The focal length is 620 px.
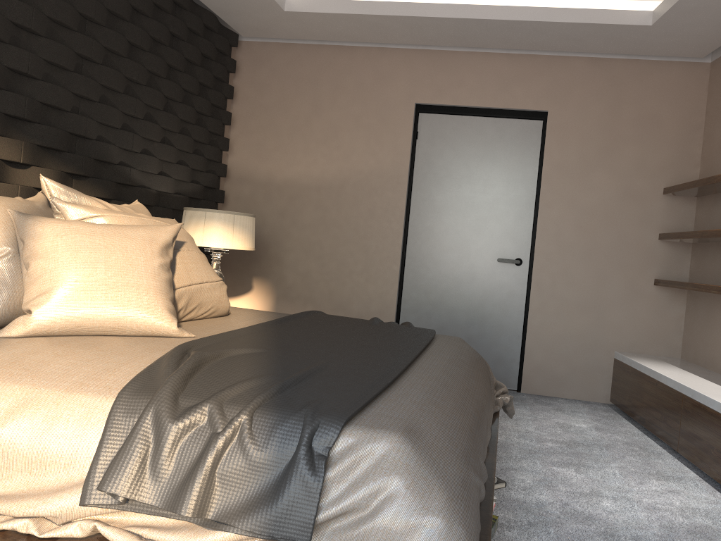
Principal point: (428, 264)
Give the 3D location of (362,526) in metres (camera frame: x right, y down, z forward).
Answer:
(-0.14, 0.54, 1.29)

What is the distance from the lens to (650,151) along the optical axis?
14.6 feet

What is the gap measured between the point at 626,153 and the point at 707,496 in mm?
2511

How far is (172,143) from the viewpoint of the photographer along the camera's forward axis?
404cm

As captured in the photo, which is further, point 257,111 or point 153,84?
point 257,111

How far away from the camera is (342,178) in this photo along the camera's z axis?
4.79 metres

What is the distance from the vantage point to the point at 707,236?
371 centimetres

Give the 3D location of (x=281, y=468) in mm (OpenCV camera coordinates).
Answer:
(-320, 443, 1341)

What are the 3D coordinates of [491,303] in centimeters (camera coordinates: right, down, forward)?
(47, 30, 468)

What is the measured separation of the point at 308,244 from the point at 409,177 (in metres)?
0.94

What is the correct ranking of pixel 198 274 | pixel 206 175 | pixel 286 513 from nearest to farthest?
pixel 286 513
pixel 198 274
pixel 206 175

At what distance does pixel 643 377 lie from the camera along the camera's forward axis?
3933 mm

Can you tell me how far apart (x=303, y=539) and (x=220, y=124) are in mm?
3872

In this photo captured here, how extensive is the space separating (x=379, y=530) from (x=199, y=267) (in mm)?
1478

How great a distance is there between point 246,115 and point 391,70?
1.21 meters

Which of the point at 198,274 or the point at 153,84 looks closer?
the point at 198,274

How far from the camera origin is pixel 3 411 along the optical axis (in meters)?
1.45

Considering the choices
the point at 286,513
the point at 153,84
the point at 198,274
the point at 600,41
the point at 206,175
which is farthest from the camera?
the point at 206,175

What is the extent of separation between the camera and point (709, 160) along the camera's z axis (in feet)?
14.0

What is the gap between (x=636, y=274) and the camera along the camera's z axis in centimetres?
447

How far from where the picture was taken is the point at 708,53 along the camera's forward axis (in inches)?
166

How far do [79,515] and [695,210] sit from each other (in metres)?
4.16

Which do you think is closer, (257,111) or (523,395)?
(523,395)
